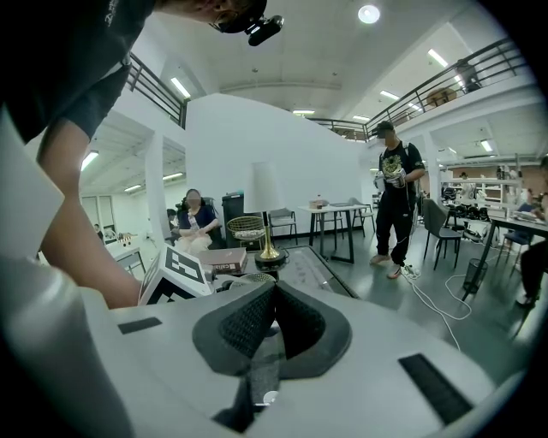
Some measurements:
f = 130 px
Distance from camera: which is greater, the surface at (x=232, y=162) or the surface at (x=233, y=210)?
The surface at (x=232, y=162).
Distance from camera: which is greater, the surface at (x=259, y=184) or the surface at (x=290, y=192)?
The surface at (x=290, y=192).
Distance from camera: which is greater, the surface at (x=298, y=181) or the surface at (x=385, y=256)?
The surface at (x=298, y=181).
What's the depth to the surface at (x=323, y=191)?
8.7 ft.
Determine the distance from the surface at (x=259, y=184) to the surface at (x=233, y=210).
5.2 ft.
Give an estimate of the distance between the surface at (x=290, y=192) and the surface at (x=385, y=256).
6.6 ft.
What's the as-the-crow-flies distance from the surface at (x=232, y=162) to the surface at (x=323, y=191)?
6.6 ft.
